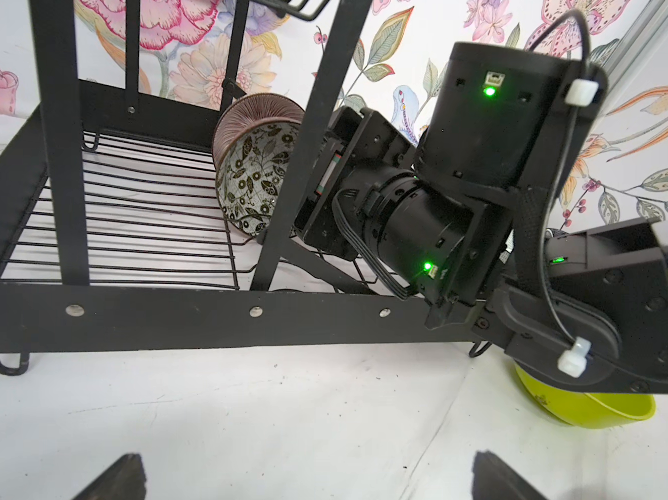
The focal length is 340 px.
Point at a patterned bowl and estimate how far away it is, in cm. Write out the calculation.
Pixel: (251, 169)
Edge pixels: (233, 223), (266, 123)
Apparent size = √((266 − 233)² + (223 − 123)²) = 105 px
Real size ≈ 9.4 cm
Depth = focal length × real size ÷ apparent size = 340 × 9.4 ÷ 105 = 30.4 cm
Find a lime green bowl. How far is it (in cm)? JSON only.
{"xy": [591, 410], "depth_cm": 27.3}
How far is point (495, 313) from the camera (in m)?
0.164
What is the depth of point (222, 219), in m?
0.343
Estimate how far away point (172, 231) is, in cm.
31.6
